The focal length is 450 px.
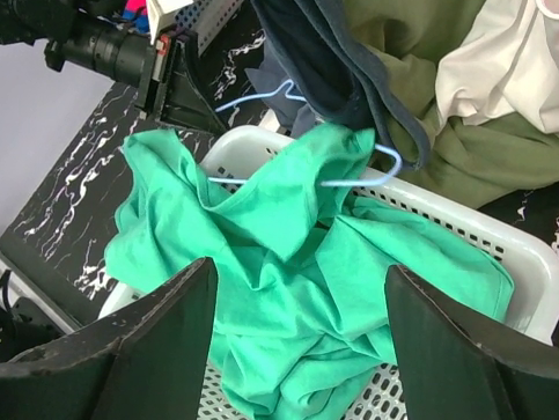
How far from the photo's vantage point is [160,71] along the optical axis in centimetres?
48.2

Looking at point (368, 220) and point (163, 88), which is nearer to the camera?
point (368, 220)

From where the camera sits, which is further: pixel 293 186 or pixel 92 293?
pixel 92 293

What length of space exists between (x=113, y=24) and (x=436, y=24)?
336mm

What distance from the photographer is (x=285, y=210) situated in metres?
0.390

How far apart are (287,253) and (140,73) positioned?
0.259 metres

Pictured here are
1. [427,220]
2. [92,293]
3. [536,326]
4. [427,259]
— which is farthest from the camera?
[92,293]

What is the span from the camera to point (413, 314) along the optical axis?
0.359ft

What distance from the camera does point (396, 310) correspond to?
0.425 ft

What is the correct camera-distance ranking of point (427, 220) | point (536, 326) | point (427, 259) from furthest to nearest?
point (427, 220)
point (427, 259)
point (536, 326)

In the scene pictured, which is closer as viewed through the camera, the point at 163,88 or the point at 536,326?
the point at 536,326

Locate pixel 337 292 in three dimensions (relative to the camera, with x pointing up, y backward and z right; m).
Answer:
(-0.066, -0.364, 0.047)

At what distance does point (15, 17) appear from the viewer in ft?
1.383

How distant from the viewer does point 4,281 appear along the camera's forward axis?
0.661 meters

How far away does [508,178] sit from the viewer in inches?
15.94

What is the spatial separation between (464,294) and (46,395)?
30.7cm

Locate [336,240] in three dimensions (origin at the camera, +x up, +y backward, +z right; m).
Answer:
(-0.025, -0.379, 0.048)

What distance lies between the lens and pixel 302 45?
0.292m

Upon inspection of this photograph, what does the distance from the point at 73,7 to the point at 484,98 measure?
0.413 metres

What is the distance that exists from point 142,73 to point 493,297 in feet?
1.314

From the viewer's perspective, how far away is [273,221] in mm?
402

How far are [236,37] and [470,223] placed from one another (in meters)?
0.517

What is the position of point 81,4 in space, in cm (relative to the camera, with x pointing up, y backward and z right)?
(21.5, -48.0, -20.6)
